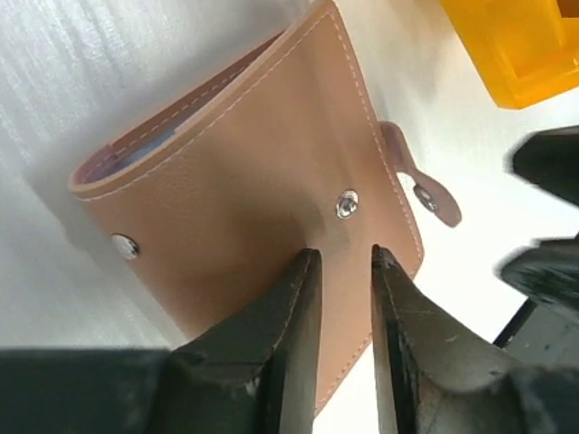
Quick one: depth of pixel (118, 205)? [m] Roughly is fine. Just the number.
0.11

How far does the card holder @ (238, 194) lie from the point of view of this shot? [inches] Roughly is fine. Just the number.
5

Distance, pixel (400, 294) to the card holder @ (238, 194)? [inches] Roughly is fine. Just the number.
2

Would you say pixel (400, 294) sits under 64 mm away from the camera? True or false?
False.

